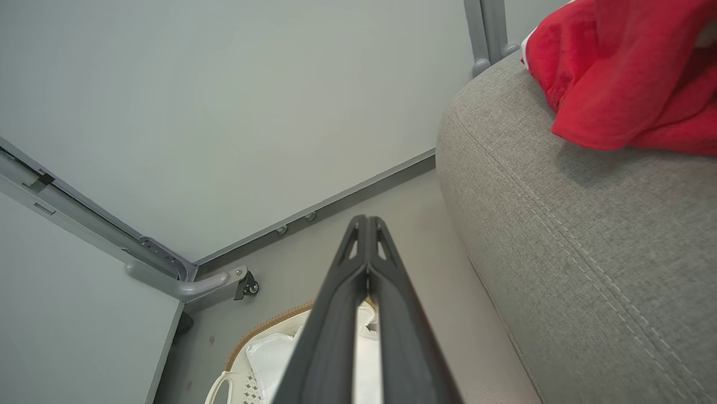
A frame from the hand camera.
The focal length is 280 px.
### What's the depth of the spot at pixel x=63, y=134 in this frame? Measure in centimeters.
54.4 centimeters

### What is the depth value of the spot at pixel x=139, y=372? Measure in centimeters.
57.1 centimeters

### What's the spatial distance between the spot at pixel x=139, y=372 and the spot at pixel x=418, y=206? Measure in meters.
0.734 meters

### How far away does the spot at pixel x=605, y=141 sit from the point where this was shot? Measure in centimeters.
15.3 centimeters

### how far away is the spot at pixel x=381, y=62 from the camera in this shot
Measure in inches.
21.9 inches

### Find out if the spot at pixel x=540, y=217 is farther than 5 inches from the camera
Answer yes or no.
Yes

